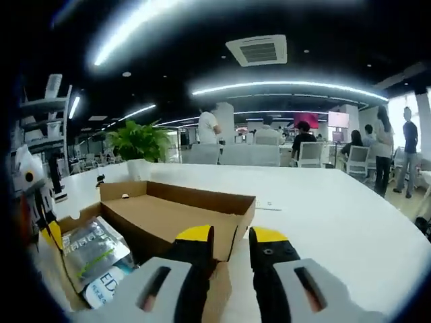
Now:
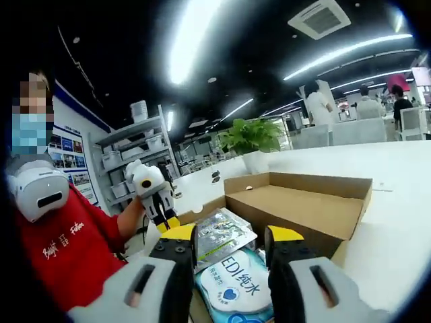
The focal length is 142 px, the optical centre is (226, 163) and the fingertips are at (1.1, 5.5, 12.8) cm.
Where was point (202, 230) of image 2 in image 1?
[80, 240]
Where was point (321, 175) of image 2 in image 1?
[204, 190]
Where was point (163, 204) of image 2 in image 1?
[44, 205]
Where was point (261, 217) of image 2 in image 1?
[132, 230]
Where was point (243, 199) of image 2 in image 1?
[116, 208]
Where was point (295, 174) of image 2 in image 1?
[176, 186]
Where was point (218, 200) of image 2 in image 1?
[94, 207]
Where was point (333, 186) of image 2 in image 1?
[213, 201]
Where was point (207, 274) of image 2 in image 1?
[91, 292]
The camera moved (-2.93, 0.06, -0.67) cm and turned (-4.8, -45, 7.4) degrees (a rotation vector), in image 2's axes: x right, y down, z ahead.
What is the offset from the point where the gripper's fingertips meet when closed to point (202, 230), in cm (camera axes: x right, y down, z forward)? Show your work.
Same point in image 1: (80, 240)
Lens distortion: too large to triangulate
Depth by eye ≈ 24.7 cm
Right of the camera ≈ -4.6 cm
Down from the camera ≈ 12.8 cm
From the fingertips = (right, down, depth) - fingertips = (-4.6, 12.8, 24.7) - (1.1, 5.5, 12.8) = (-5.7, 7.3, 11.9) cm
Between the fingers? no
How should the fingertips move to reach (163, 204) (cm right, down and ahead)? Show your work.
Same point in image 1: (44, 205)
Lens distortion: too large to triangulate
Depth by eye ≈ 27.6 cm
Right of the camera ≈ -13.6 cm
Down from the camera ≈ 9.0 cm
From the fingertips = (right, down, depth) - fingertips = (-13.6, 9.0, 27.6) - (1.1, 5.5, 12.8) = (-14.7, 3.5, 14.8) cm
Between the fingers? no
